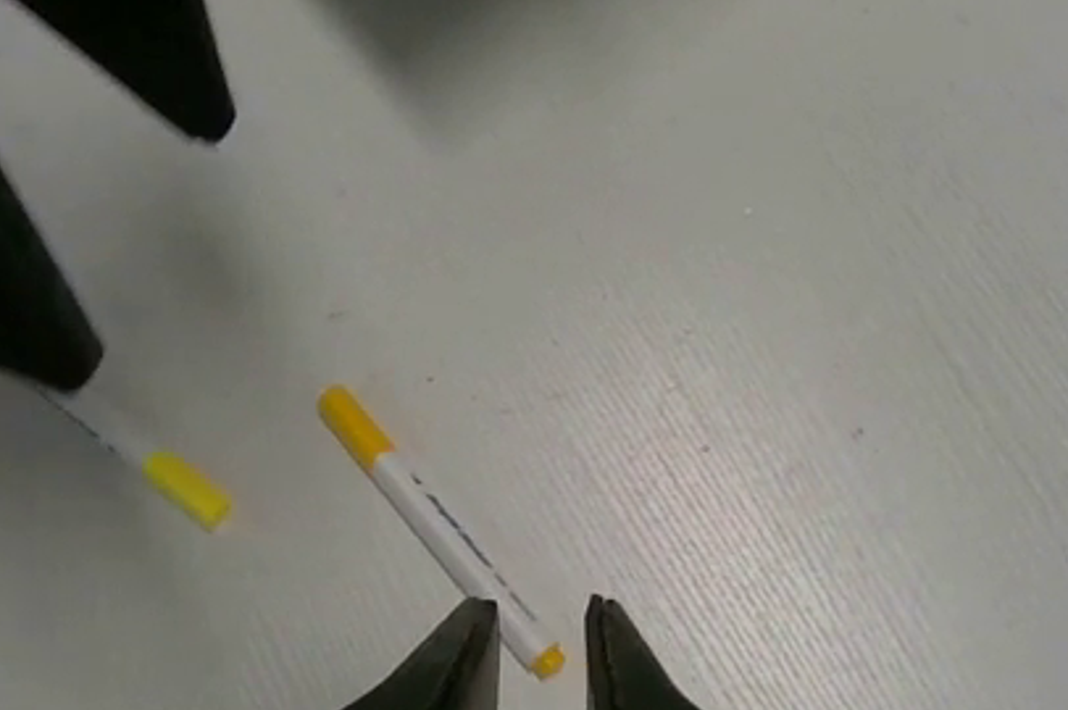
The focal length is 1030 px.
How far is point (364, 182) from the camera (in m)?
0.376
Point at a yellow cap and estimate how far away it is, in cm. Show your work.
Location: (353, 427)
Edge pixels: (327, 393), (378, 457)
Span in pixels = √((378 - 327)² + (457 - 393)²) = 82 px
True span ≈ 2.9 cm
Distance from the camera = focal length × true span / span in pixels = 1030 × 2.9 / 82 = 36.4 cm
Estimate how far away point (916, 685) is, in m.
0.340
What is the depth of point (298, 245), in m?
0.371
